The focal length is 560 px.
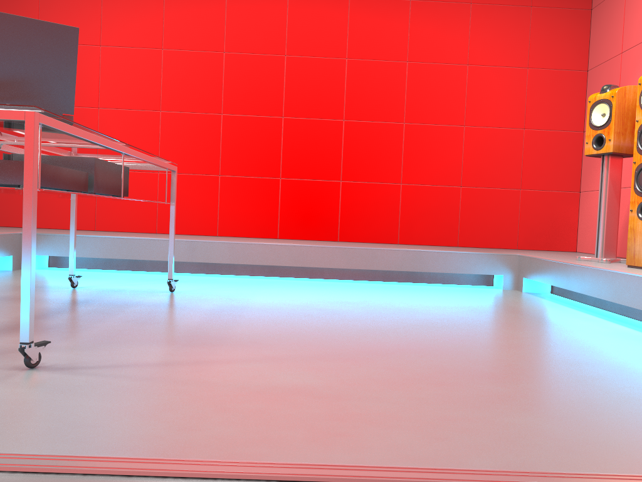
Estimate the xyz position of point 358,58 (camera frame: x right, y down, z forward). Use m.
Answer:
(0.31, -1.49, 4.55)

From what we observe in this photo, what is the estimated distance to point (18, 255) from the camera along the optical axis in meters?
3.74

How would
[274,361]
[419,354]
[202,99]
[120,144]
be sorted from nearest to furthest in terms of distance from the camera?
[274,361]
[419,354]
[120,144]
[202,99]

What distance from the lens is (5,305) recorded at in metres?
2.40

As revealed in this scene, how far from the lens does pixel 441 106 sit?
458cm

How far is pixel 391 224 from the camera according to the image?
182 inches

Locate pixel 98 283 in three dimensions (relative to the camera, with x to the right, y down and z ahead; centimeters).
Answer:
(-128, 25, 321)

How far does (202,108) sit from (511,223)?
272 cm

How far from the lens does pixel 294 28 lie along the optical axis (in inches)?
178

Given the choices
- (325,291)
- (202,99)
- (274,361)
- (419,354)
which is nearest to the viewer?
(274,361)

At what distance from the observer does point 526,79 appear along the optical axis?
459 cm

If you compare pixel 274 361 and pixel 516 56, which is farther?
pixel 516 56

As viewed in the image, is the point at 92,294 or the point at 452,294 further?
the point at 452,294

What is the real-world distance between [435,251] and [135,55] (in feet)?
9.39

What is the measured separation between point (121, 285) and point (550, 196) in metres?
3.44

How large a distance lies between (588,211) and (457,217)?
1029 mm

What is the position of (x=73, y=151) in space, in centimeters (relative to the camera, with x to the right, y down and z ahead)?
(-112, -40, 251)

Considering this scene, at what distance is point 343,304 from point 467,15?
2958 millimetres

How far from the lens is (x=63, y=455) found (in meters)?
0.40

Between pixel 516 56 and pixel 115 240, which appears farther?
pixel 516 56

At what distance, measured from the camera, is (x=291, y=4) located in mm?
4523

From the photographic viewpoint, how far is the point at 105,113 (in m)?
4.53

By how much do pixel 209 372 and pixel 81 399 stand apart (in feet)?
1.16
